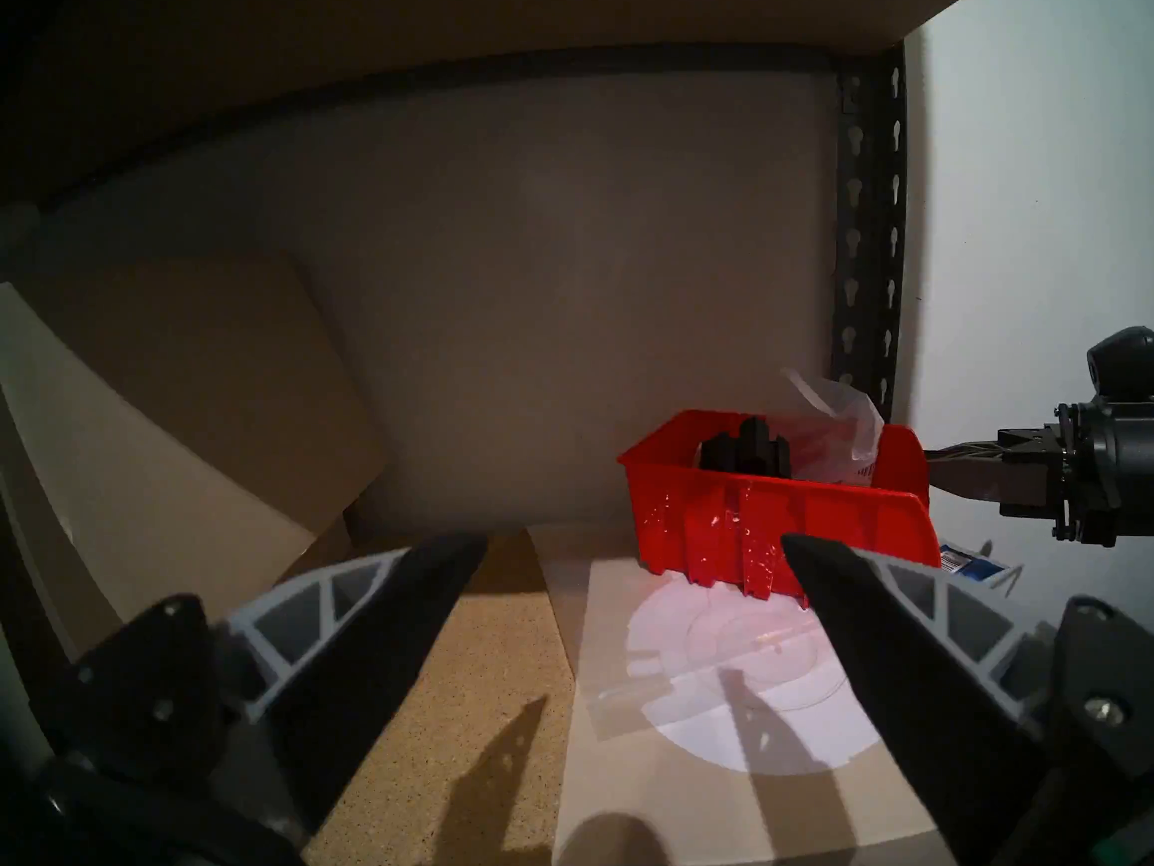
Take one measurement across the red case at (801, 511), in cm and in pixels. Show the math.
Actual size ≈ 14.5 cm
Edges: (630, 499), (930, 521)
Apparent size = sqrt((930 - 630)^2 + (521 - 499)^2) = 301 px
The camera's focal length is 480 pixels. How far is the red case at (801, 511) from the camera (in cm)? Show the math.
Distance from the camera = focal length * actual size / apparent size = 480 * 14.5 / 301 = 23.1 cm
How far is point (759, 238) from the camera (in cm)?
36.7
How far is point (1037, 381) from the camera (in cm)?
41.9
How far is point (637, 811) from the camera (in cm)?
15.0
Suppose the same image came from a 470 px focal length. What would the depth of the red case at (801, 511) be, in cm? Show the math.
Distance from the camera = focal length * actual size / apparent size = 470 * 14.5 / 301 = 22.6 cm
